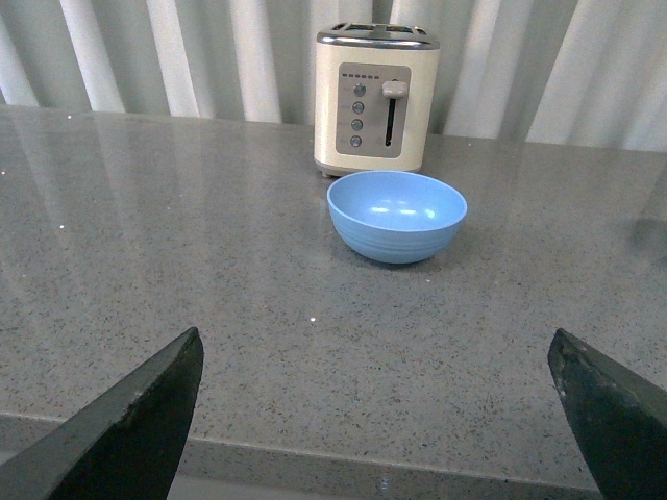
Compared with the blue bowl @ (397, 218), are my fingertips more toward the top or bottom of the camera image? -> Bottom.
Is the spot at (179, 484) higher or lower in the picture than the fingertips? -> Lower.
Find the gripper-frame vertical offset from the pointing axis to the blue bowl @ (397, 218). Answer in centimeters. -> Down by 12.3 cm.
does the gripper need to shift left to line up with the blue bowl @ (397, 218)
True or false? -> False.
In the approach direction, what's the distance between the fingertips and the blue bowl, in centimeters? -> Approximately 33.9 cm.
